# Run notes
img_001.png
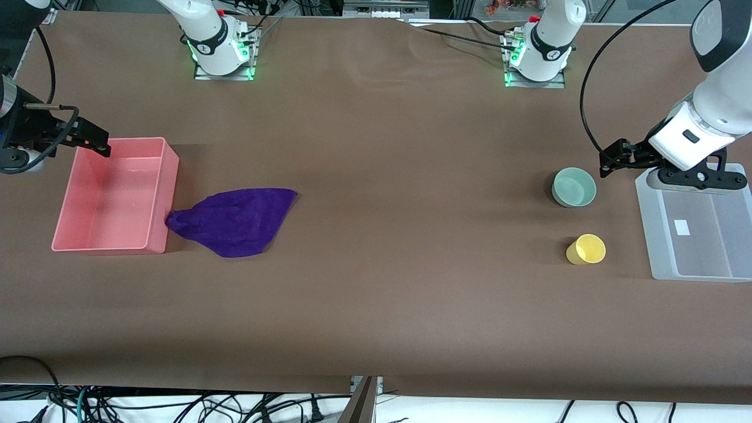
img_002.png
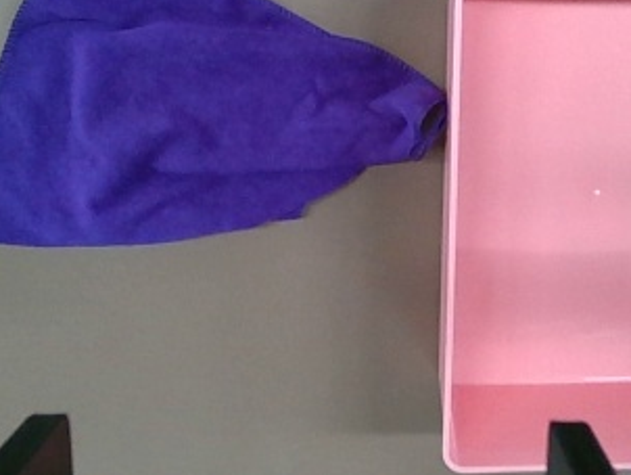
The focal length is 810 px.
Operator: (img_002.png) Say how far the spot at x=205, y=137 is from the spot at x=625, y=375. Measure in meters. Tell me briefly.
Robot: I get 0.37 meters.
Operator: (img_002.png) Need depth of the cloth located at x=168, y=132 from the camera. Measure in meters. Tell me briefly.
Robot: Approximately 0.58 meters.
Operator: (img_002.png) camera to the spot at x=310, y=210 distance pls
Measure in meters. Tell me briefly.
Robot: It's about 0.60 meters away.
